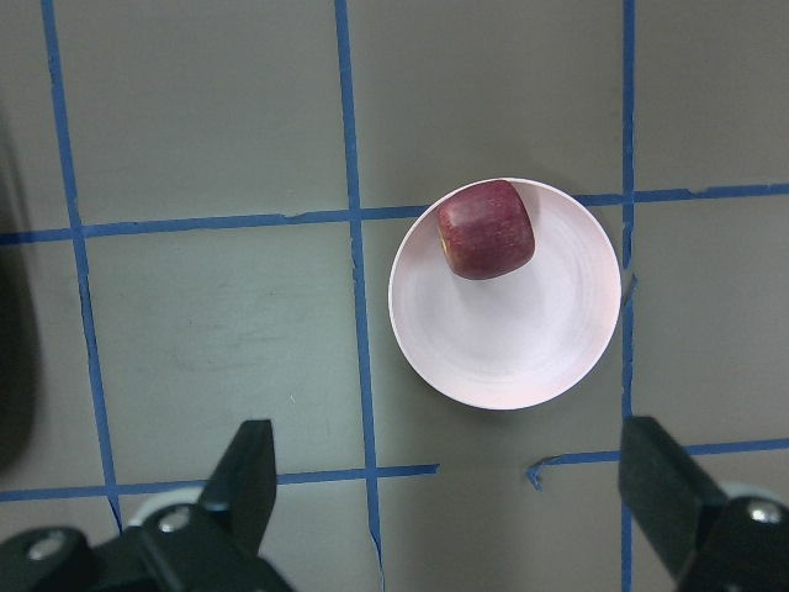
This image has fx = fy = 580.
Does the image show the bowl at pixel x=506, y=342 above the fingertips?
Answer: Yes
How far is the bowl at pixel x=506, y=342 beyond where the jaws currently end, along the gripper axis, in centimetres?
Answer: 35 cm
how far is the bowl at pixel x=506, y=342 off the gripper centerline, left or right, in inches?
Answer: Right 3 in
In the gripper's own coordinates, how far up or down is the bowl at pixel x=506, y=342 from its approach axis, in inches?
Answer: Down 3 in
